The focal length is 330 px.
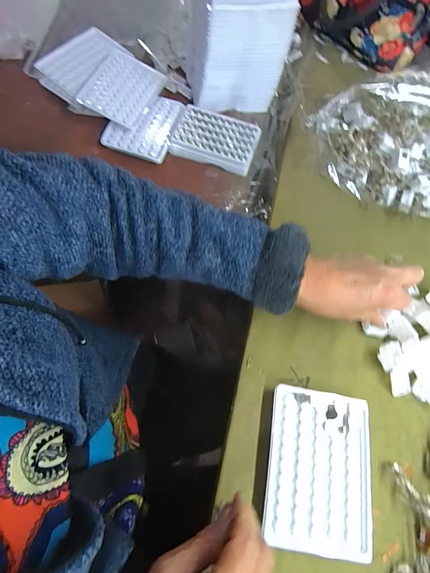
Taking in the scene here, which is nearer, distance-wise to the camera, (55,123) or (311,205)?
(311,205)

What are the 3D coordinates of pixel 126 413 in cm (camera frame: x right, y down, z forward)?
(-11.6, 16.8, 44.0)

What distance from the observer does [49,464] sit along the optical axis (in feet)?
0.861

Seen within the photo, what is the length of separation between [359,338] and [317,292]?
0.099m

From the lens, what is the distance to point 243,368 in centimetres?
35.2

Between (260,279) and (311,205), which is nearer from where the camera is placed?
(260,279)

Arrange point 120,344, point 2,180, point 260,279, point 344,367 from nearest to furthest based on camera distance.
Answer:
point 2,180, point 260,279, point 344,367, point 120,344

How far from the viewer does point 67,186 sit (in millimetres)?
288

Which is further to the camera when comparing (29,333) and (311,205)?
(311,205)

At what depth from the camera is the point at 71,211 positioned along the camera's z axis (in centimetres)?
28.5

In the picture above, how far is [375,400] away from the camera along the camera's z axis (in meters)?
0.353

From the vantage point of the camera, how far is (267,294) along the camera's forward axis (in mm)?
316

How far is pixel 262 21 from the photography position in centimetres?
44.6

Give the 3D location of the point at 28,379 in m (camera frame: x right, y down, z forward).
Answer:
(-0.127, 0.063, 0.226)

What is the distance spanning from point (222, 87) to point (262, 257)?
0.348 m

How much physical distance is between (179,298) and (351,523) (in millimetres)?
876

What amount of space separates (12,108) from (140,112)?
8.65 inches

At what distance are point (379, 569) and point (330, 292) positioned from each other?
24.6 centimetres

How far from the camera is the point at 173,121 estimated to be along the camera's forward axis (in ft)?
1.706

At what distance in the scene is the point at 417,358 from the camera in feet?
1.149

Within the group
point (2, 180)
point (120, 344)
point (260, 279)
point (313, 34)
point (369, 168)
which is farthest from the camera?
point (313, 34)

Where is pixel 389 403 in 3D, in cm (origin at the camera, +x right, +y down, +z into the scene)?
(18.5, 12.4, 35.4)

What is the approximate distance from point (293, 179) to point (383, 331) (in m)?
0.235
